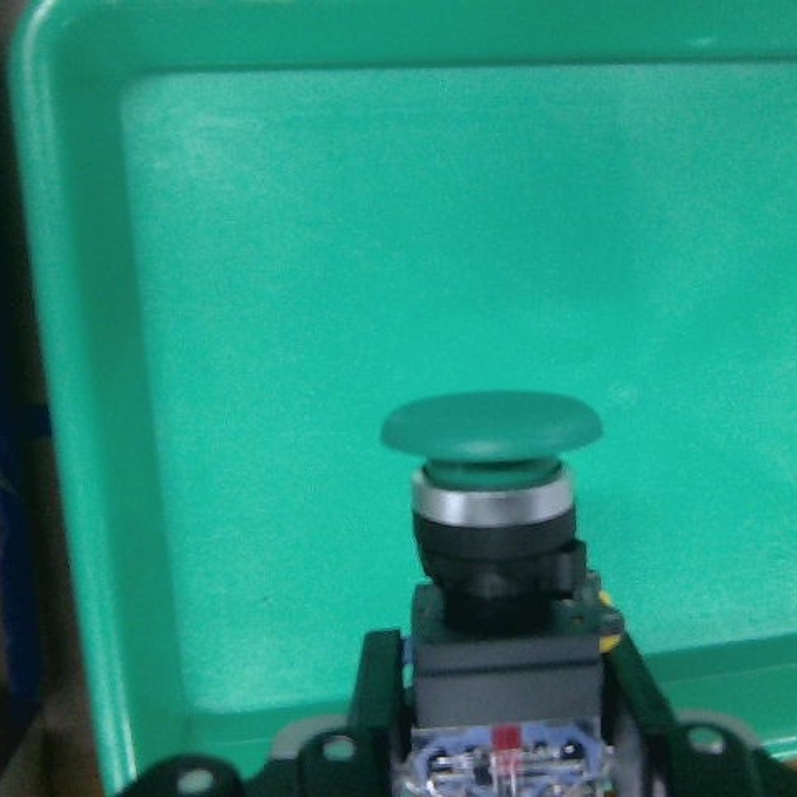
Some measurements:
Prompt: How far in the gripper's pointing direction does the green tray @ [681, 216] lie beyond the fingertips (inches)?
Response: ~3.5 in.

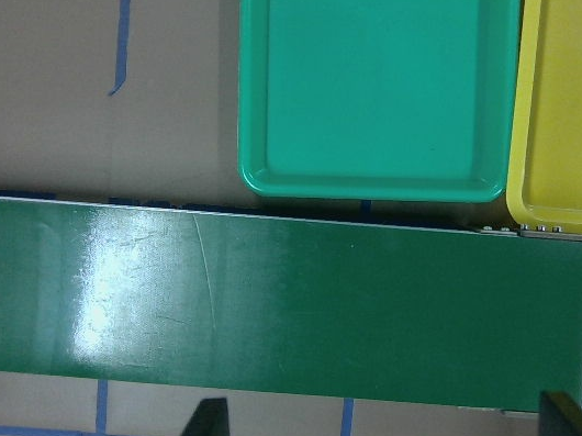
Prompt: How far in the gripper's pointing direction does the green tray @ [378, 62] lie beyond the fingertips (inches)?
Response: ~13.6 in.

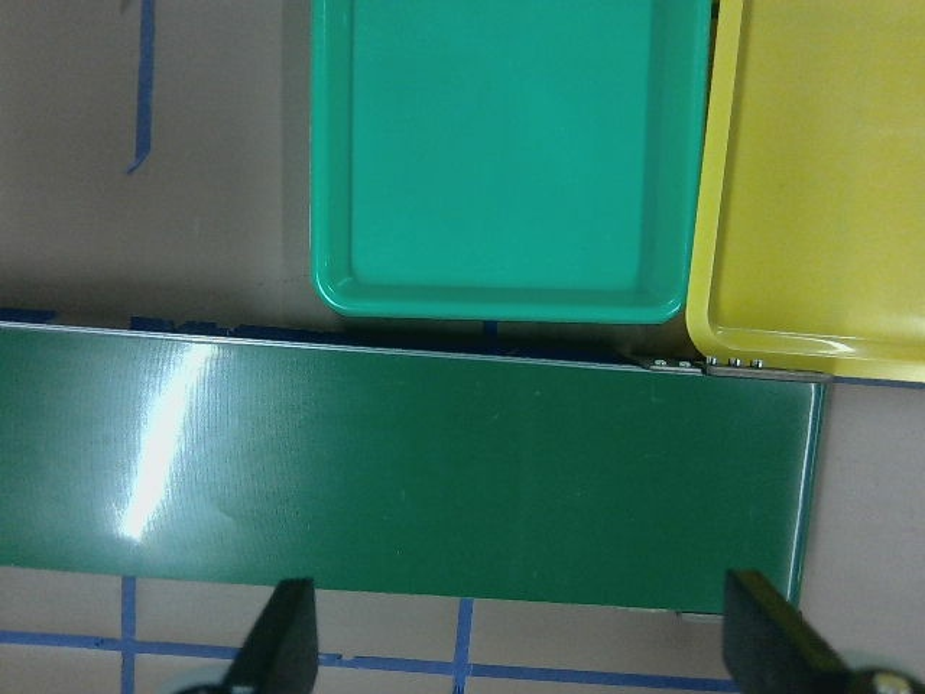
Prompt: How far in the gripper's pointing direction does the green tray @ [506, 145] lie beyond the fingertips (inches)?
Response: ~12.4 in.

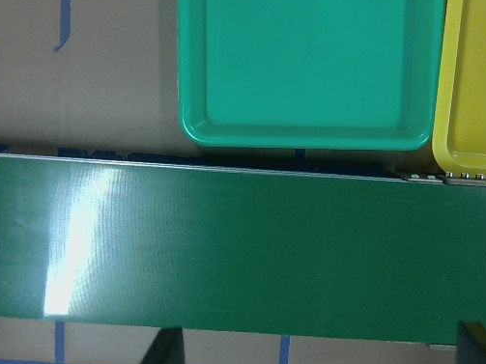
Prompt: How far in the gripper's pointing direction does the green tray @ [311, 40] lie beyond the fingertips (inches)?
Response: ~12.2 in.

